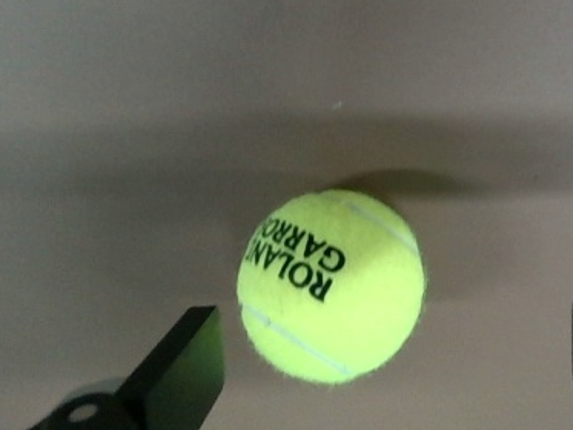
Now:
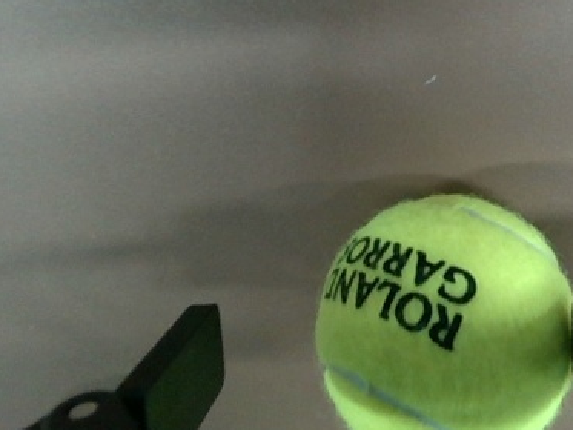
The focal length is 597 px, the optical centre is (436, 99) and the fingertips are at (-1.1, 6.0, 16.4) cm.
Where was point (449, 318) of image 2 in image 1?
[323, 281]
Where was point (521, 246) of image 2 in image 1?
[383, 234]
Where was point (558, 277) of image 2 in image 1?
[412, 259]
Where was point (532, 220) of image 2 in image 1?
[402, 213]
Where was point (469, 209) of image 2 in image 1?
[352, 204]
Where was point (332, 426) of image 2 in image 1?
[246, 346]
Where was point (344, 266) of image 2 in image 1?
[260, 238]
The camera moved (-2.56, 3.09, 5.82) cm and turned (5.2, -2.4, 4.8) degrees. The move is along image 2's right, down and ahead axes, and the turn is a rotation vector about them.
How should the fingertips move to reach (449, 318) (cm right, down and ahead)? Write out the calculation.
Match in image 1: (323, 281)
Lens distortion: small
Corrected for the turn = (323, 281) rotated by (-5.2, 2.4, -4.8) degrees = (364, 349)
Disparity in x = 364 - 449 = -85 px
Pixels from centre = 364 - 436 = -72 px
Depth = (focal length * move right - pixels from centre * move ahead) / disparity = (597 * (-2.56) - (-72) * 5.82) / (-85) = (-1528.32 - (-419.04)) / (-85) = -1109.28 / (-85) = 13.1 cm
Right of the camera = (x - centre x) * depth / focal length = (449 - 436) * 13.1 / 597 = 0.3 cm
Down from the camera = (y - centre y) * depth / focal length = (318 - 99) * 13.1 / 597 = 4.8 cm
From the fingertips = (right, down, depth) - fingertips = (0.3, 4.8, 13.1) - (-1.1, 6.0, 16.4) = (1.4, -1.2, -3.3) cm
Between the fingers? maybe
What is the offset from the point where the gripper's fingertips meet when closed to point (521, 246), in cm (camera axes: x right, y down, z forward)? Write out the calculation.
Match in image 1: (383, 234)
Lens distortion: small
Corrected for the turn = (383, 234) rotated by (-5.2, 2.4, -4.8) degrees = (421, 295)
Disparity in x = 421 - 521 = -100 px
Pixels from centre = 421 - 436 = -15 px
Depth = (focal length * move right - pixels from centre * move ahead) / disparity = (597 * (-2.56) - (-15) * 5.82) / (-100) = (-1528.32 - (-87.3)) / (-100) = -1441.02 / (-100) = 14.4 cm
Right of the camera = (x - centre x) * depth / focal length = (521 - 436) * 14.4 / 597 = 2.1 cm
Down from the camera = (y - centre y) * depth / focal length = (246 - 99) * 14.4 / 597 = 3.5 cm
From the fingertips = (right, down, depth) - fingertips = (2.1, 3.5, 14.4) - (-1.1, 6.0, 16.4) = (3.2, -2.5, -2.0) cm
Between the fingers? no
